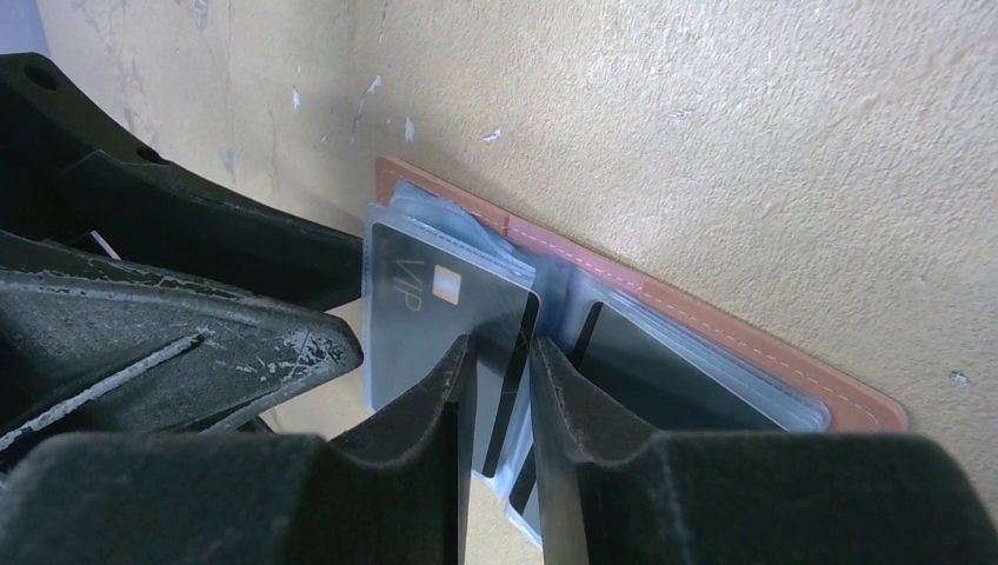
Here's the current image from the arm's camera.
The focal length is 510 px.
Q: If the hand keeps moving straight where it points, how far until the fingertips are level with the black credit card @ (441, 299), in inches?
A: About 0.4 in.
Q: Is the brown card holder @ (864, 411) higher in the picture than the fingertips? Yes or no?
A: No.
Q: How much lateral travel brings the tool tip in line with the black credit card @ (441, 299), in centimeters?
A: It comes to 1.8 cm to the left.
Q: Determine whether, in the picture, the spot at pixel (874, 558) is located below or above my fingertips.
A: In the picture, the spot at pixel (874, 558) is below the fingertips.
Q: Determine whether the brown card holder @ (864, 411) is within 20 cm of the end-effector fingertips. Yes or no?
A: yes
